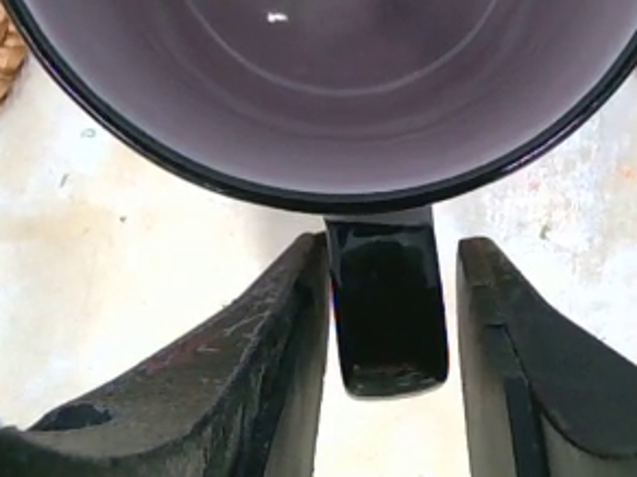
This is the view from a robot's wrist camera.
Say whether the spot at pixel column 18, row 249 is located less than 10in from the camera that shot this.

Yes.

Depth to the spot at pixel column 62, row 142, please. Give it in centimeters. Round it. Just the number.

20

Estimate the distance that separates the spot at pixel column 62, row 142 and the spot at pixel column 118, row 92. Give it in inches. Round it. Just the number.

4

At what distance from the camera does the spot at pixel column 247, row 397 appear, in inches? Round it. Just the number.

3

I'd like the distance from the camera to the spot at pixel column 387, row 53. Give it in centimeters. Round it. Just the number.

17

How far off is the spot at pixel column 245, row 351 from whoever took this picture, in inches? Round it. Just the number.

4

